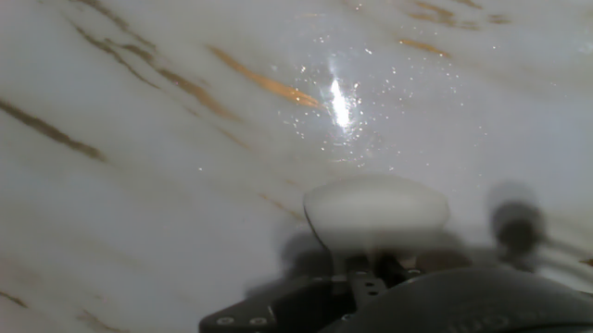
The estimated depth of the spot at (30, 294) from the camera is 23.3cm.
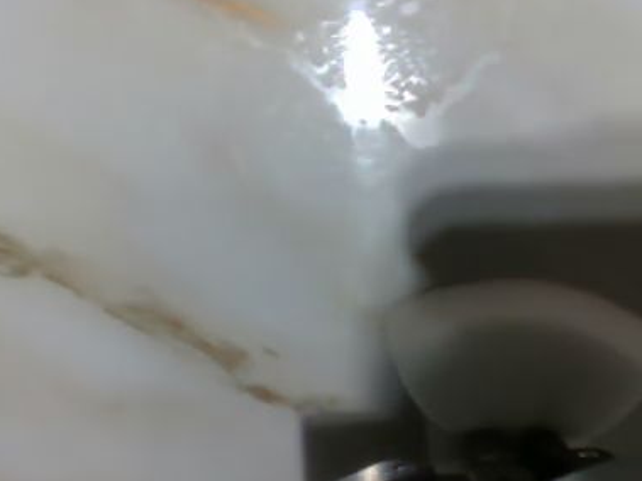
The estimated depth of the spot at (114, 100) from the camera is 21.6cm.
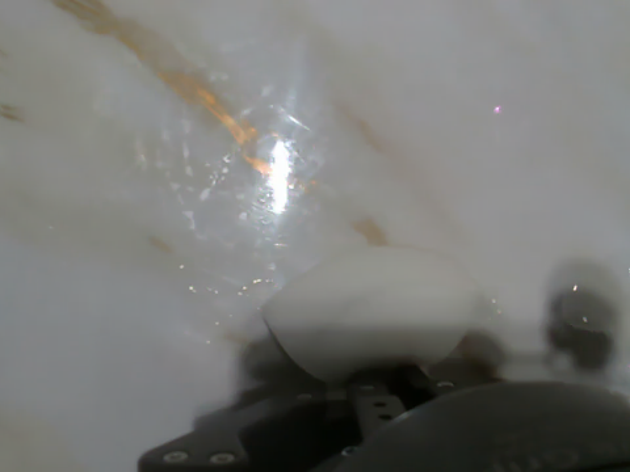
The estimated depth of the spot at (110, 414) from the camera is 21.0cm.
